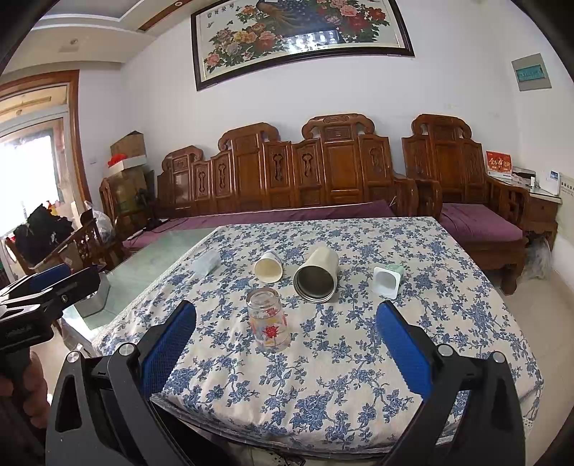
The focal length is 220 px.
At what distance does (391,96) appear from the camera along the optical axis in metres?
1.202

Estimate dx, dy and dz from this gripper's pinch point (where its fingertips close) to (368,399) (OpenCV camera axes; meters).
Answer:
(0.117, 0.189, 0.110)

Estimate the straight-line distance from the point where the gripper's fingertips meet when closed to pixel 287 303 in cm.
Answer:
36.2

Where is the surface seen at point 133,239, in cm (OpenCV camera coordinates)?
(-123.7, -1.3, 148.8)

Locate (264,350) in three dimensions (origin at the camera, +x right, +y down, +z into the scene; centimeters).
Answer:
(-3.7, 19.3, 35.7)

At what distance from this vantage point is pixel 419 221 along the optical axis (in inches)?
30.33

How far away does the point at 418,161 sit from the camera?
1274 millimetres

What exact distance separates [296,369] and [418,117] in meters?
1.670

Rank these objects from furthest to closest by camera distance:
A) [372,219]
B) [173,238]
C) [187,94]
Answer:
1. [187,94]
2. [173,238]
3. [372,219]

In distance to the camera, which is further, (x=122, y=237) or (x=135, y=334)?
(x=122, y=237)

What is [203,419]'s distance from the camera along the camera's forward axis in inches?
10.68

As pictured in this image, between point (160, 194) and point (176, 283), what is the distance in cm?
174.4

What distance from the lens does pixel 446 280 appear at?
0.429 metres

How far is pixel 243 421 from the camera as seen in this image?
23.7 centimetres

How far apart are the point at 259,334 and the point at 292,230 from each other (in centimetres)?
56.8

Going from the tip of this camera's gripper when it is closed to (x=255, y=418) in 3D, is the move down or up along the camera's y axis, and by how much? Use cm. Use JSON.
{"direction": "down", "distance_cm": 21.5}

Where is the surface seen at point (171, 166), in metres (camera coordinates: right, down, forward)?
(-1.105, -0.725, 1.853)

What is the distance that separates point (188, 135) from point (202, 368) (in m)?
1.999

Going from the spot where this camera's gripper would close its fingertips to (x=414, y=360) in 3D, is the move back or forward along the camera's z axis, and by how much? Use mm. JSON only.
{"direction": "back", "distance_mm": 60}

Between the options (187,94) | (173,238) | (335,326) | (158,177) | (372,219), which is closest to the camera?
(335,326)

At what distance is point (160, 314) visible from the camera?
479 mm

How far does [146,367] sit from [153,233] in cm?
179.4

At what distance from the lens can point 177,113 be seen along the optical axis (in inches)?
65.30

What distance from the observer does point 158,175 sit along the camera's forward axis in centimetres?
193.2

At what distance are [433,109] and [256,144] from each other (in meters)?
1.404

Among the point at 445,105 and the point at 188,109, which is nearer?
the point at 445,105

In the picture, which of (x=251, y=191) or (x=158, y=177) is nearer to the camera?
(x=251, y=191)
